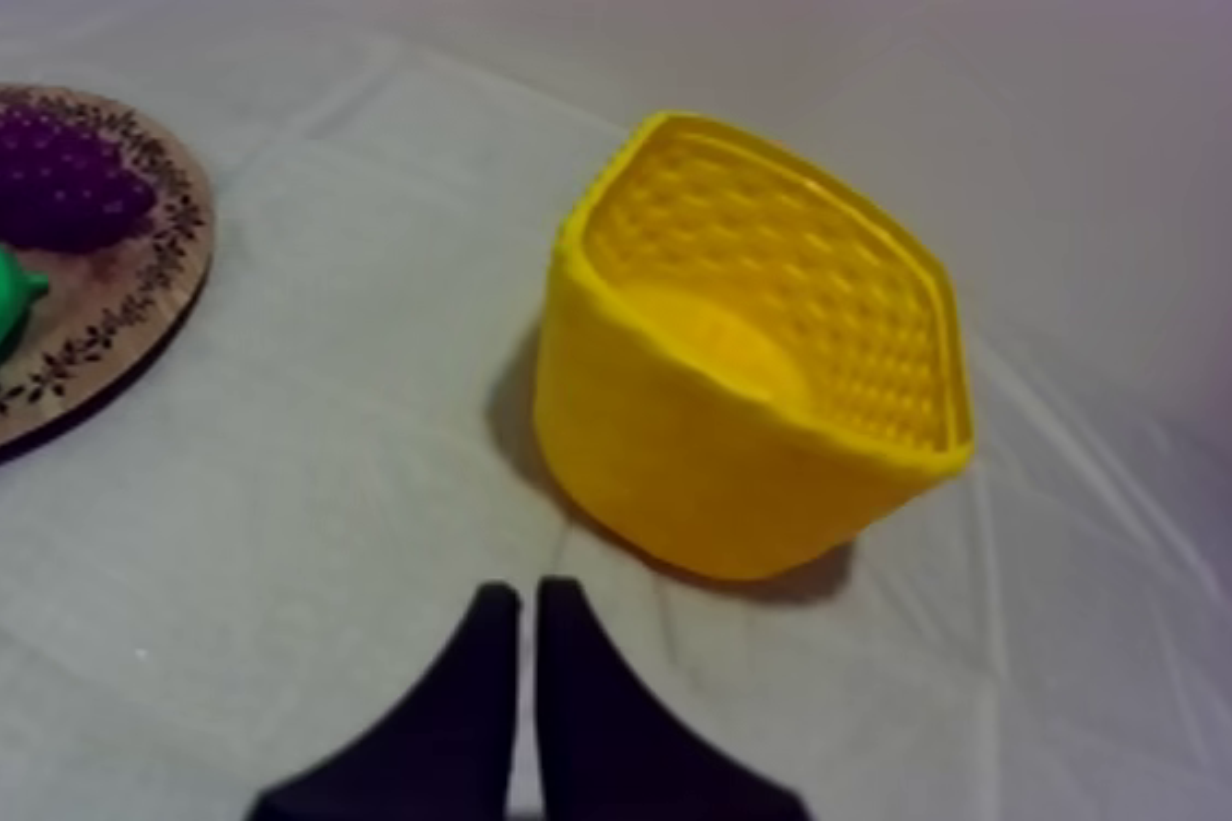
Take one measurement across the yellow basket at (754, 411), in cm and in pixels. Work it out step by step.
Actual size ~ 15.5 cm
Opposite edges: (558, 244), (924, 488)
Apparent size = sqrt((924 - 558)**2 + (488 - 244)**2) = 440 px
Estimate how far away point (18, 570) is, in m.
0.245
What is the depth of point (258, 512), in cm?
29.9
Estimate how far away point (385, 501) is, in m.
0.323
